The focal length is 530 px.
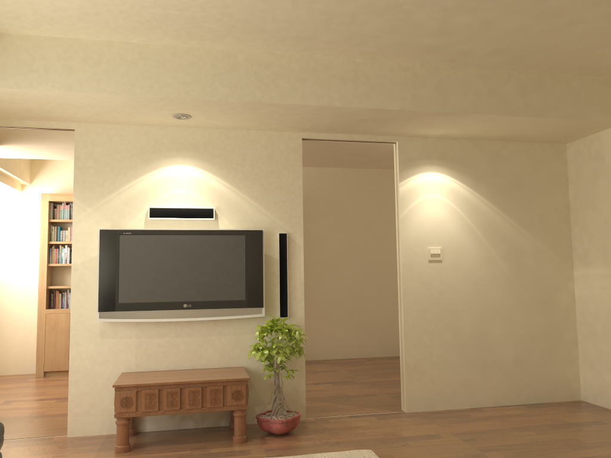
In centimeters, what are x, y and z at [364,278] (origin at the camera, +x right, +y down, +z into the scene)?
(92, 77, 830)

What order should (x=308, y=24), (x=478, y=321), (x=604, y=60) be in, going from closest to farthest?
(x=308, y=24), (x=604, y=60), (x=478, y=321)

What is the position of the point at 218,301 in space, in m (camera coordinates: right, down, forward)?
(-0.74, 0.62, 4.50)

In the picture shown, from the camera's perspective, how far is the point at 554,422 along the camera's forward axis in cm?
450

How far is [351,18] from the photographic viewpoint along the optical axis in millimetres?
3576

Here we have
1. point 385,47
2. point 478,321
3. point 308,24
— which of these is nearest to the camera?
point 308,24

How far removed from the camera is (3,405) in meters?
5.41

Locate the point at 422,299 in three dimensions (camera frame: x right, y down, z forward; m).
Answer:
(1.11, 0.67, 5.01)

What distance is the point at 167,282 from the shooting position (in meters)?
4.43

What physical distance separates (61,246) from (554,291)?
20.3 ft

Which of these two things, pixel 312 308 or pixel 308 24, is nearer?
pixel 308 24

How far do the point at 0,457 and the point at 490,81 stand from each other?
4269mm

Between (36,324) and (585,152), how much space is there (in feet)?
23.2

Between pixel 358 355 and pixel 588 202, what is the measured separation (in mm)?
4193

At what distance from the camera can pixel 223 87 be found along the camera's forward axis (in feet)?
13.1

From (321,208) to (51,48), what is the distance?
504 centimetres

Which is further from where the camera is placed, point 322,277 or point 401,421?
point 322,277

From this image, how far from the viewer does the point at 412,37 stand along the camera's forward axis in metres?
3.88

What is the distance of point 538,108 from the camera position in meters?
4.55

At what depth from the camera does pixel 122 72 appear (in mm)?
3853

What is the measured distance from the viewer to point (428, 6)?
343 centimetres

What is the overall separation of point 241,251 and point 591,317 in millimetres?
3437
